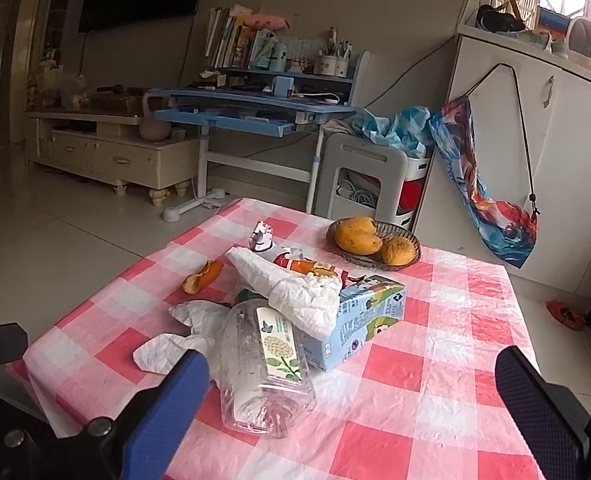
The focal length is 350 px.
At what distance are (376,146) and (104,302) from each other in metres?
1.09

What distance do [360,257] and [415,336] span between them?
0.17 m

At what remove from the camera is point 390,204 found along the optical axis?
1.25 m

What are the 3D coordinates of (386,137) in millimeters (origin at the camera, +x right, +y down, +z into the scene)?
(317, -370, 1194)

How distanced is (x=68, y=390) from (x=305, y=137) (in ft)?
4.95

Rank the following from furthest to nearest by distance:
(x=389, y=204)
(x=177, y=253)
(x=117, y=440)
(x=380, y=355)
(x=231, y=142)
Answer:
(x=231, y=142)
(x=389, y=204)
(x=177, y=253)
(x=380, y=355)
(x=117, y=440)

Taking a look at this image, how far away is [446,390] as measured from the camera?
284 mm

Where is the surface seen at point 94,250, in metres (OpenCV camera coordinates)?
(-0.807, 0.032, 1.235)

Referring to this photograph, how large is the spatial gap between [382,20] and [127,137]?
4.397 feet

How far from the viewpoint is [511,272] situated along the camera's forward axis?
123.0 cm

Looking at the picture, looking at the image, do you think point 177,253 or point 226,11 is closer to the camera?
point 177,253

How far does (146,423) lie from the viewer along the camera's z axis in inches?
2.83

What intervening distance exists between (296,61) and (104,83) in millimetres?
1455

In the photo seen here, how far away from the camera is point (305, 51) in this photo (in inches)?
57.15

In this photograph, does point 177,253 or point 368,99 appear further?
point 368,99

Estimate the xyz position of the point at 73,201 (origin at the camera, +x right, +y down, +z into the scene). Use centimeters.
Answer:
(-121.2, -21.4, 161.4)

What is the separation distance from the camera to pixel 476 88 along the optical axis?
105.7cm

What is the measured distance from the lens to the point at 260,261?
0.28m

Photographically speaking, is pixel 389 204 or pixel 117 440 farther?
pixel 389 204

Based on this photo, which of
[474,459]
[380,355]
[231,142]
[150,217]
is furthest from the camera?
[231,142]

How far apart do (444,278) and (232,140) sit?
58.48 inches

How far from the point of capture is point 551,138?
3.264 ft

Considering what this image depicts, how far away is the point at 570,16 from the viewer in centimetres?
107.5
